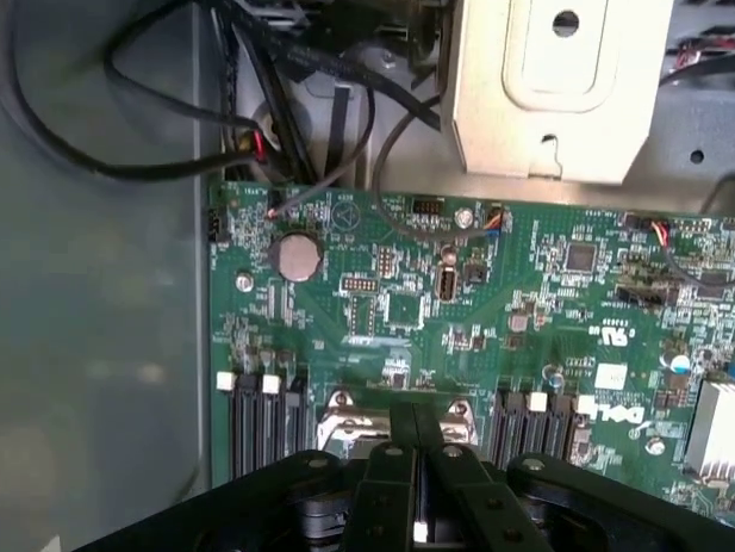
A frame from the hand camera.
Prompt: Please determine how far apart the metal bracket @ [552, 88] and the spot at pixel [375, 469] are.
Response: 9.6 cm

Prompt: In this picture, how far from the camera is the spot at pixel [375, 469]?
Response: 9.9 cm

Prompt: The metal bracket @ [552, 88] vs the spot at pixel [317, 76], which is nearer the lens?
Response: the metal bracket @ [552, 88]

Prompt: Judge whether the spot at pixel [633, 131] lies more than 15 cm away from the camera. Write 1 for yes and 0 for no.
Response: 0

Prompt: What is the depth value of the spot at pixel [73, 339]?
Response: 12.6 cm

